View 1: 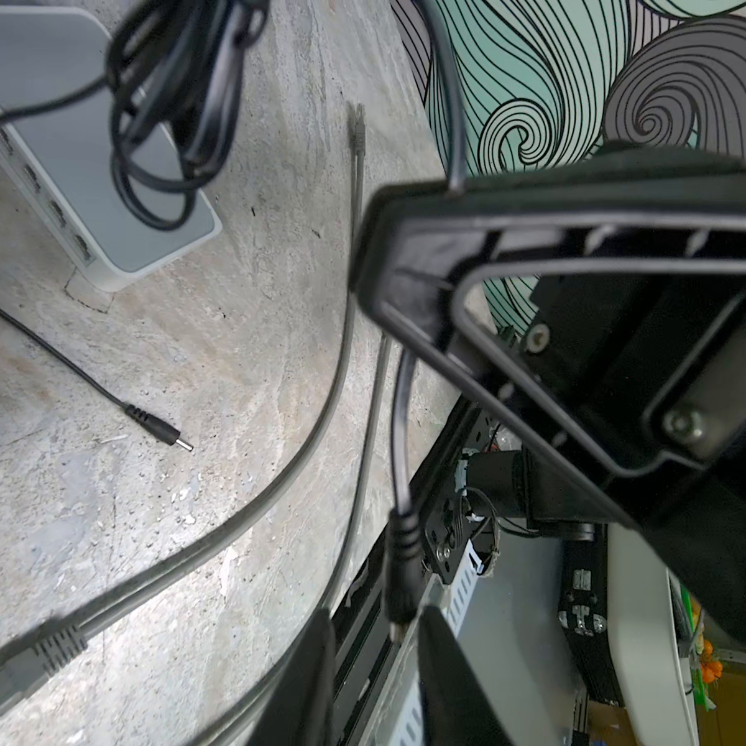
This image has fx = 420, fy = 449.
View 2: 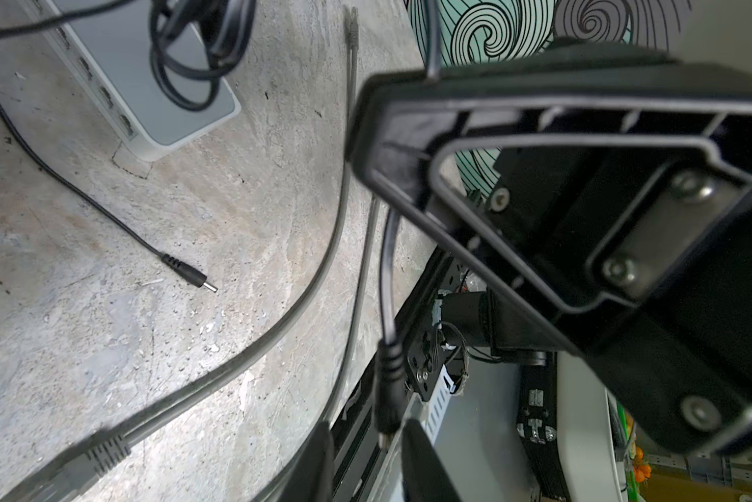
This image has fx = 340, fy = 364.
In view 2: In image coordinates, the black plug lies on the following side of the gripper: left.
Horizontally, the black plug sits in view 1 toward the left.
